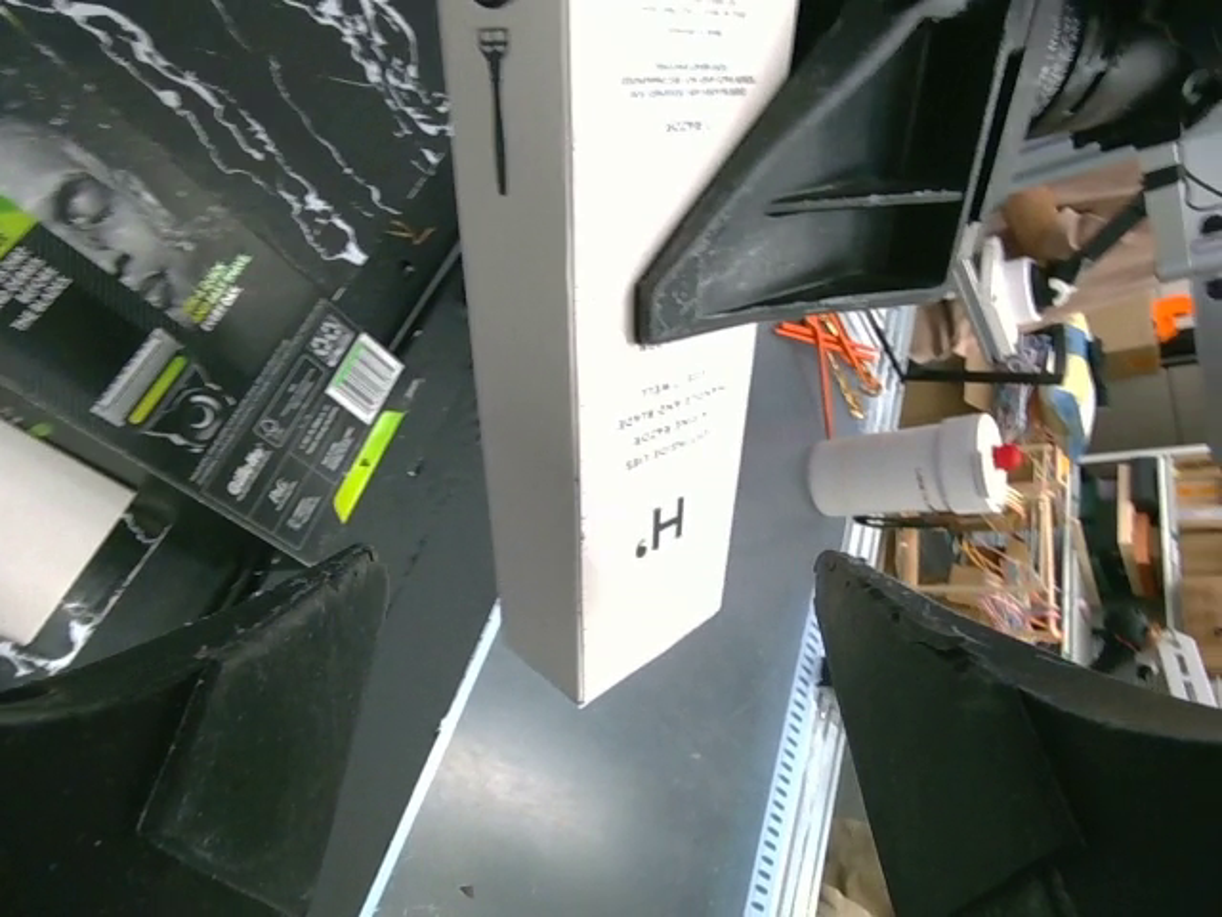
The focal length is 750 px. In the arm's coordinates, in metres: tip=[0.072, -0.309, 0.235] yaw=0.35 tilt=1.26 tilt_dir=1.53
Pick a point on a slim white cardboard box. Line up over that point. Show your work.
Slim white cardboard box: pixel (600, 109)
Going straight down, the gripper lands at: (167, 586)
Offset right in the picture ≈ -0.032 m (as if seen from straight overhead; perspective puts the point's pixel right of the landing spot)
Offset up in the picture ≈ 0.072 m
Picture right, in the arm's axes = (cos(yaw), sin(yaw)) = (cos(0.35), sin(0.35)) = (0.939, 0.343)
Picture up, in the arm's axes = (-sin(yaw), cos(yaw)) = (-0.343, 0.939)
Move = offset right × picture right + offset up × picture up = -0.032 × (0.939, 0.343) + 0.072 × (-0.343, 0.939) = (-0.055, 0.057) m
Goal = tip + move = (0.072, -0.309) + (-0.055, 0.057) = (0.017, -0.252) m
Distance to move = √((-0.055)² + 0.057²) = 0.079 m
Lined up before the move (within 0.02 m)? 0.079 ≥ 0.02, so no
